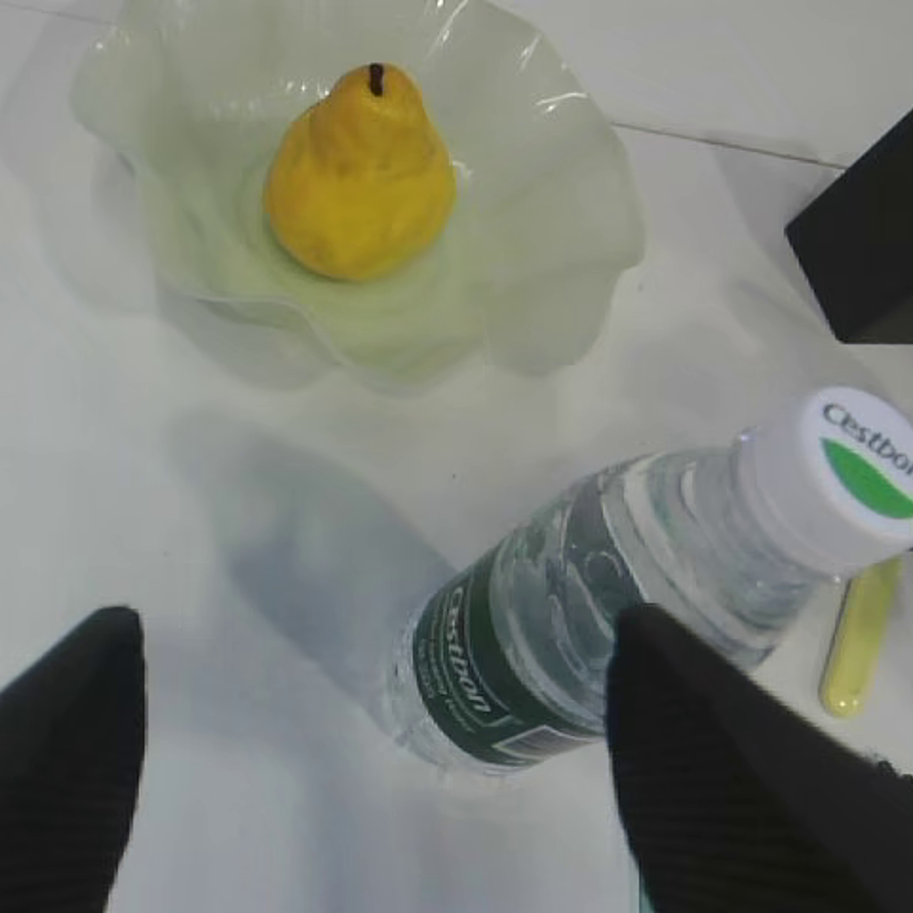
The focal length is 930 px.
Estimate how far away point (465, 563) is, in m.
0.338
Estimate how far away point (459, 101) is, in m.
0.418
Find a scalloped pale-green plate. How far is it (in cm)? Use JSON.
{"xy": [552, 246], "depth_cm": 40.0}
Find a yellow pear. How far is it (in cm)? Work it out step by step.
Pixel: (358, 174)
Opposite edges: (289, 252), (428, 120)
Span in the image = sqrt((428 - 289)^2 + (252 - 120)^2) = 192 px
Physical span ≈ 7.0 cm
Depth = focal length * physical span / span in the image = 930 * 7.0 / 192 = 33.9 cm
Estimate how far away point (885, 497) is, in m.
0.167
